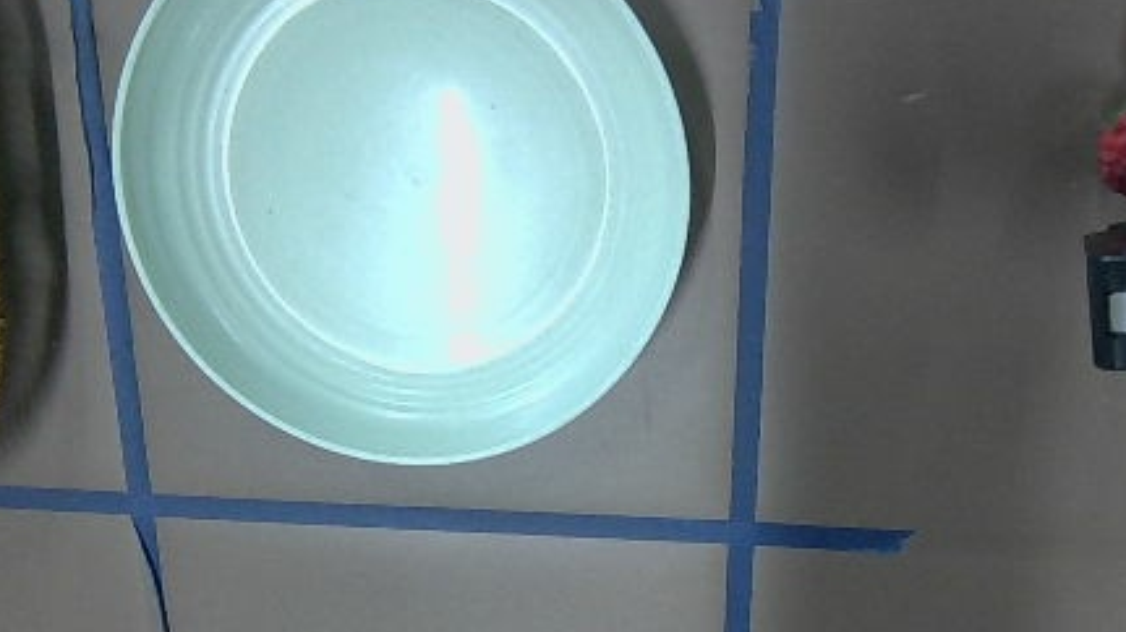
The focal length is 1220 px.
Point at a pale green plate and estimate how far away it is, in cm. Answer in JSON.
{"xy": [403, 197], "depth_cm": 43.3}
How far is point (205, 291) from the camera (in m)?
0.44
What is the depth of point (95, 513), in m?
0.49
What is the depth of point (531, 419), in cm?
43.9
